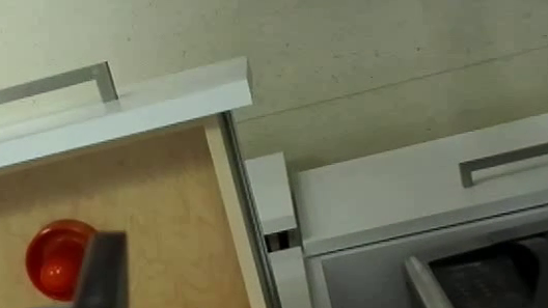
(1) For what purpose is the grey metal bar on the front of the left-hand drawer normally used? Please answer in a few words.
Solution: Pulling the drawer open
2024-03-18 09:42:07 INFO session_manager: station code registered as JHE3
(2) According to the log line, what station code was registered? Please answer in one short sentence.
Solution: The registered station code was JHE3.
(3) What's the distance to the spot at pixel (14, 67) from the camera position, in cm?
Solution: ~144.2 cm
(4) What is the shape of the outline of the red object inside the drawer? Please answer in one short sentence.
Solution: The outline of the red object is round.
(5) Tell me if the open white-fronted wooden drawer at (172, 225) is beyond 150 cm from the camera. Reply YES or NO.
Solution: NO
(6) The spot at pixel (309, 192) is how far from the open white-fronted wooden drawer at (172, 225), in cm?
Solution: ~54.6 cm
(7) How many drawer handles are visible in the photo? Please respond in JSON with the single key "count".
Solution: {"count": 2}
